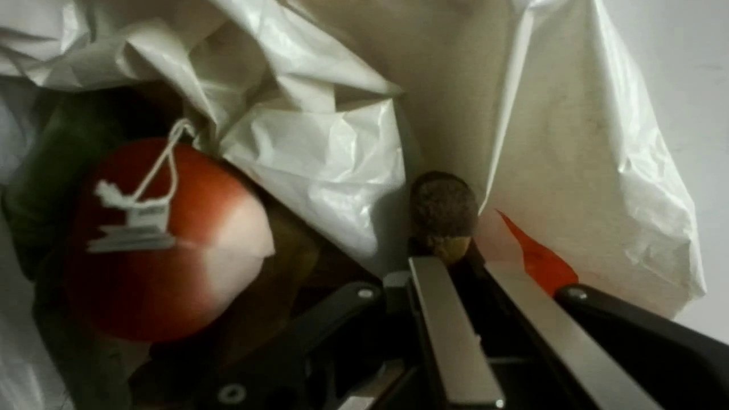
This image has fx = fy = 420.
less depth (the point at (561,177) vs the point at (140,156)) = point at (140,156)
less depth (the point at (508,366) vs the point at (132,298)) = point at (508,366)
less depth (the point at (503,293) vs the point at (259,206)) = point at (503,293)
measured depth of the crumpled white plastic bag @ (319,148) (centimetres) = 13.8
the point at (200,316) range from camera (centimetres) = 13.9
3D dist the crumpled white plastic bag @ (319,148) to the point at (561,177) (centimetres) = 9.1
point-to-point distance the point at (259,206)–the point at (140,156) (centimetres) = 4.1
